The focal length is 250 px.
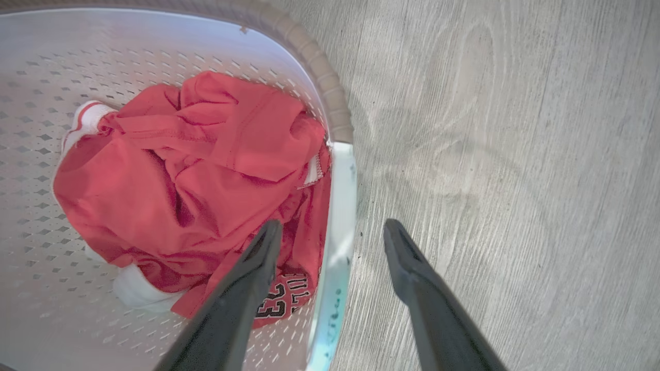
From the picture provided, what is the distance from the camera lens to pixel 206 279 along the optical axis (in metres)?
0.231

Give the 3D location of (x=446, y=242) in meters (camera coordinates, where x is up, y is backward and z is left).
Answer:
(-0.063, -0.272, -0.127)

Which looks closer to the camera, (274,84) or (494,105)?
(274,84)

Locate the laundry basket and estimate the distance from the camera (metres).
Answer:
(155, 40), 0.157 metres

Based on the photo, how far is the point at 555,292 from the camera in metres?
0.264

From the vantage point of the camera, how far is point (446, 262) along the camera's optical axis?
0.274 meters

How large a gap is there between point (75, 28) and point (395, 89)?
0.839ft

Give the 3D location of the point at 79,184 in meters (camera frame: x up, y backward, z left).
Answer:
(-0.001, -0.215, 0.218)

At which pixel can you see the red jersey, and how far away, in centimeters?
(195,170), 20.3 centimeters

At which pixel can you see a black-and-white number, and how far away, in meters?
[272,311], 0.218 meters

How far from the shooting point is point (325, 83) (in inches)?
4.58

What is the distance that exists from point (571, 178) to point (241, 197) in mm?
326

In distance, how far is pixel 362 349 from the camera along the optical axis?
0.945ft

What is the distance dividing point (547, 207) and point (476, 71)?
160 mm

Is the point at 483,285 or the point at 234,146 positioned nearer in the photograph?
the point at 234,146

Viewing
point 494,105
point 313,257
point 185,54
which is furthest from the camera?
point 494,105

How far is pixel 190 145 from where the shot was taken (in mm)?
198

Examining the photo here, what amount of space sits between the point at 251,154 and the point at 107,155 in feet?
0.458

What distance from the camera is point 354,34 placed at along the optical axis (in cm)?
26.7

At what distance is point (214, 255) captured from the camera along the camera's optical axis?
0.227m
